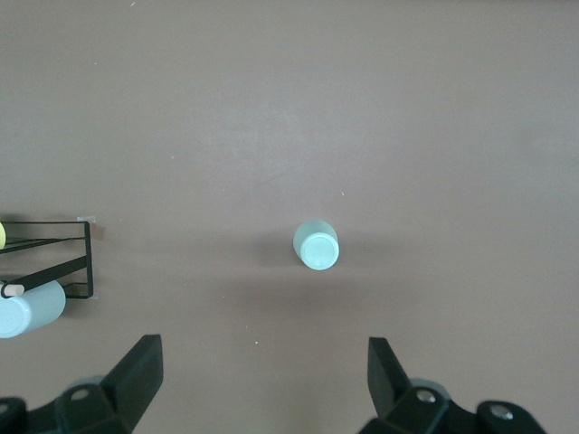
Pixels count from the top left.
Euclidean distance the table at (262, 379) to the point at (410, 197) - 40.7cm
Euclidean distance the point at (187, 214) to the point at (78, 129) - 22.4cm
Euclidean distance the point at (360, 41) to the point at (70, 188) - 53.3cm
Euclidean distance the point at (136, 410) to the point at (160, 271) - 49.9cm
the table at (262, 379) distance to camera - 61.7cm
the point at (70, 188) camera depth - 57.7cm
